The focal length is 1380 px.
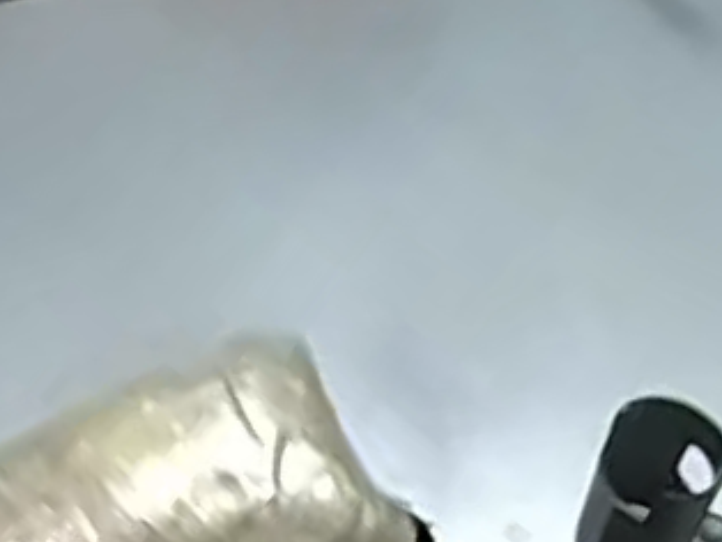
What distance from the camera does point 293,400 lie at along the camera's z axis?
372mm

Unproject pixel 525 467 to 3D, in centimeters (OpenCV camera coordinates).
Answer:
(9.4, 11.3, 79.9)

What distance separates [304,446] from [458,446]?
45.2 cm

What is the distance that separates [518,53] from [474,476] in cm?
38.0

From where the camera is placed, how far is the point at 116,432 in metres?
0.359

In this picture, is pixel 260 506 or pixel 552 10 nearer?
pixel 260 506

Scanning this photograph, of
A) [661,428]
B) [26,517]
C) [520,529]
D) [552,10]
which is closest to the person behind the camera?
[26,517]

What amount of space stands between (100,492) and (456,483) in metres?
0.448

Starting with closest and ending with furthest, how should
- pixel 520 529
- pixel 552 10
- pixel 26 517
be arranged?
1. pixel 26 517
2. pixel 520 529
3. pixel 552 10

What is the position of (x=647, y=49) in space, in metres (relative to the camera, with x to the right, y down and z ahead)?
(0.212, -0.164, 1.025)

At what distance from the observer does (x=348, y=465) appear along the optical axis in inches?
14.34

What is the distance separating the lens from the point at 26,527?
13.42 inches

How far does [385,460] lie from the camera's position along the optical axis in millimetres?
778

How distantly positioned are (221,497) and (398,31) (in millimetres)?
756

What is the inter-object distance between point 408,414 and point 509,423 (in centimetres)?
6.2

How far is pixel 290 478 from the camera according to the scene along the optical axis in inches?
14.00

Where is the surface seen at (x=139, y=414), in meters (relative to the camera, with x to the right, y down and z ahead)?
(-0.058, 0.038, 0.362)

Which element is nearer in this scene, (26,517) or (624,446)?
(26,517)

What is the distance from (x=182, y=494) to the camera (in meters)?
0.349

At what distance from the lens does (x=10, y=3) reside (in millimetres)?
1032

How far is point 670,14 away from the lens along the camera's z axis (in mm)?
1049

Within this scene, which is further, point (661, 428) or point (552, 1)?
point (552, 1)
